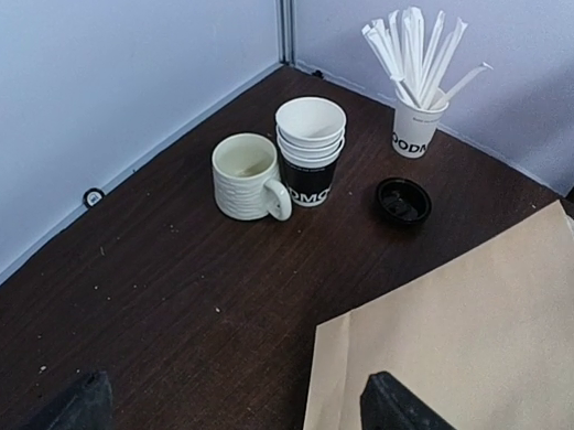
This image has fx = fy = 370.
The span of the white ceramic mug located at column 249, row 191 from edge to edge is 9 centimeters.
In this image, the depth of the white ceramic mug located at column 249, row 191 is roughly 49 centimeters.
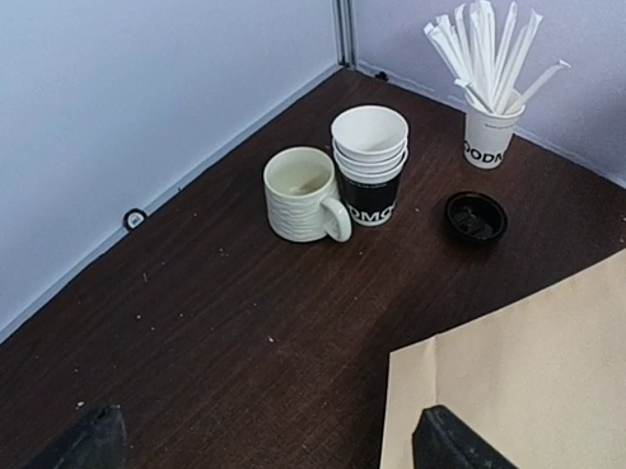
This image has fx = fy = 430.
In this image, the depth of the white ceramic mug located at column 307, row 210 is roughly 52 centimeters.
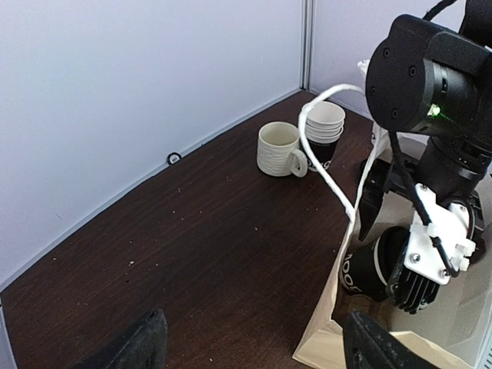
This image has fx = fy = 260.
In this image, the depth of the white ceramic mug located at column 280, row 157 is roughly 53 centimeters.
